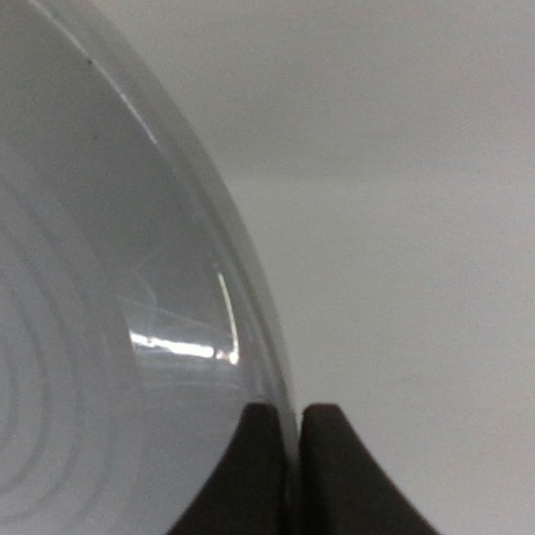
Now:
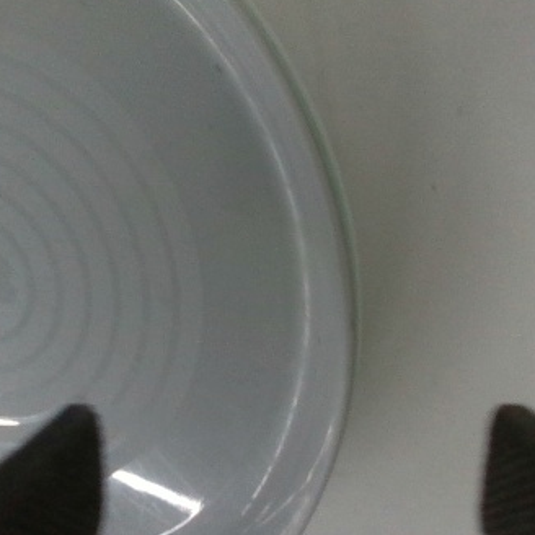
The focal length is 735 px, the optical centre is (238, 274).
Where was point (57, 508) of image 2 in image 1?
on the gripper
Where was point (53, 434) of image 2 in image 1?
on the gripper
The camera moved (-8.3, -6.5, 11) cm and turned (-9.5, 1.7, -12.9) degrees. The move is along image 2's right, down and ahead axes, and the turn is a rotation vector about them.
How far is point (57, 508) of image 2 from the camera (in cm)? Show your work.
Match in image 1: it moves with the camera, so can't triangulate
Depth by eye ≈ 9.9 cm
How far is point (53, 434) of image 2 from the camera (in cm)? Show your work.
Match in image 1: it moves with the camera, so can't triangulate
Depth by eye ≈ 10.5 cm
